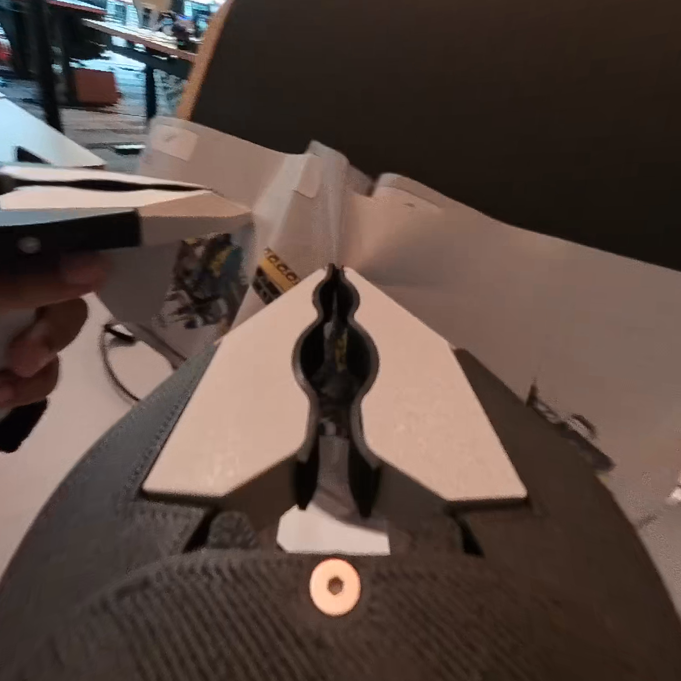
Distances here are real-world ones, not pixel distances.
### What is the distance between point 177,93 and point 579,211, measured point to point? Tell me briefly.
Roughly 372.7 cm.

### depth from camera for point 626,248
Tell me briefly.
I'd estimate 15.8 cm.

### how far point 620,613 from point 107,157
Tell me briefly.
roughly 345.9 cm

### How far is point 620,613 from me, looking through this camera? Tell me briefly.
Its depth is about 5.5 cm.

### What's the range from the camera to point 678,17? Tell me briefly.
Looks like 15.2 cm.

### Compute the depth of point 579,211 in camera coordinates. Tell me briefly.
Point 579,211 sits about 16.2 cm away.

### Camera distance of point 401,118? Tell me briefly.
Somewhere near 18.2 cm.

